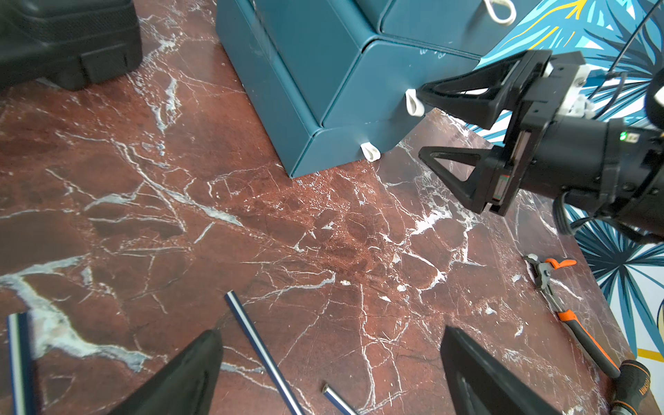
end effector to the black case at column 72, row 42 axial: 12.9 cm.
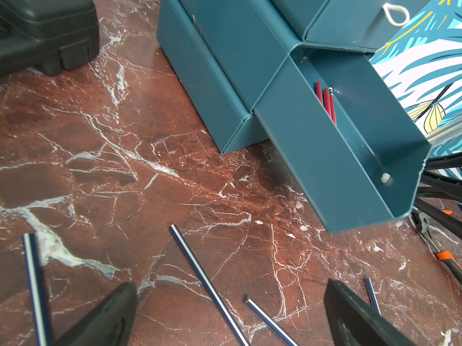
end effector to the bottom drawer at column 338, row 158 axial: 8.2 cm.
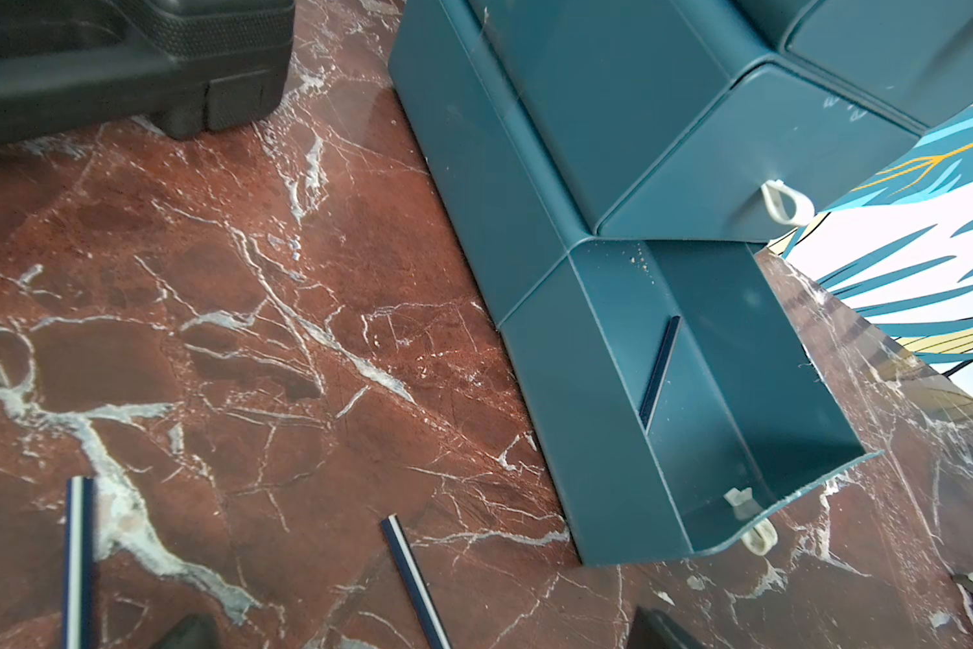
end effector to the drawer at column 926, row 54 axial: 12.6 cm.
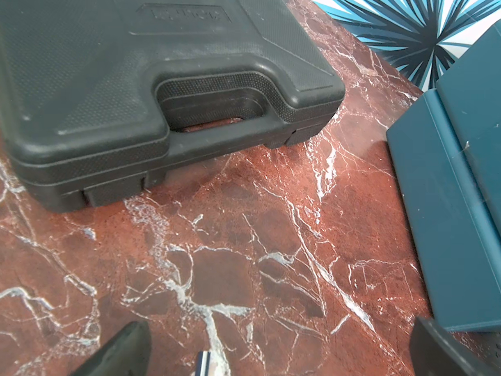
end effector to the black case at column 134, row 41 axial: 12.9 cm.
